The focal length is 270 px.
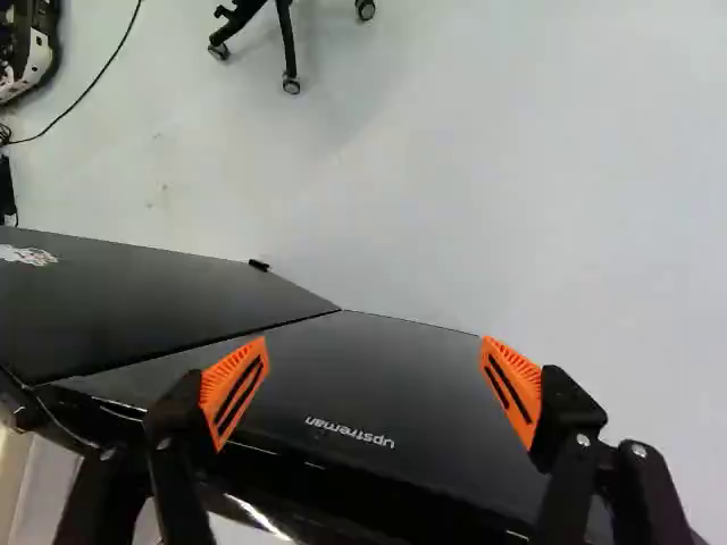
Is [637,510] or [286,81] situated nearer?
[637,510]

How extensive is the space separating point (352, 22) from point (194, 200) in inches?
36.92

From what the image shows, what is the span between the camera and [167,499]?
0.08 metres

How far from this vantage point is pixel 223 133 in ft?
3.62

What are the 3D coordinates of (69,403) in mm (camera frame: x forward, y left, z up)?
(188, 221, -87)

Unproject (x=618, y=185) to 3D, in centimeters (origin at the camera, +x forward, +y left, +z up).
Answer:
(82.8, -76.4, 30.8)

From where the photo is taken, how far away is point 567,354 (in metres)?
0.84

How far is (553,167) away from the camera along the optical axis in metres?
0.86

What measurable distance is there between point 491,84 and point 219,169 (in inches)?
42.12

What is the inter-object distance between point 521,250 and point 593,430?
87.2cm

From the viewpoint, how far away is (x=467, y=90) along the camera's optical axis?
0.93 m

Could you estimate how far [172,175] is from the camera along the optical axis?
3.753 ft

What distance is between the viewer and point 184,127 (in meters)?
1.14

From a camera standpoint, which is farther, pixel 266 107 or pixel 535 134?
pixel 266 107

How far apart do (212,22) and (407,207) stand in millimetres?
1203

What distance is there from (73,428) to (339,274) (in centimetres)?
82.3

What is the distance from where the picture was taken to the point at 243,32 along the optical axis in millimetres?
1102

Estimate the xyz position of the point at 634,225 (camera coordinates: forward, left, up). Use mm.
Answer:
(815, -803, 181)

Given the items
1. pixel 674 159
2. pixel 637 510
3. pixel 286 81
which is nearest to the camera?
pixel 637 510

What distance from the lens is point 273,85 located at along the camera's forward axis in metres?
1.07

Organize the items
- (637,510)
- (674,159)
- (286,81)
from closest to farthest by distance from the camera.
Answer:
(637,510) → (674,159) → (286,81)

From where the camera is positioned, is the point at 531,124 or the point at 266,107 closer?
the point at 531,124

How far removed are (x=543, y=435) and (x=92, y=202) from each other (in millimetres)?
1828
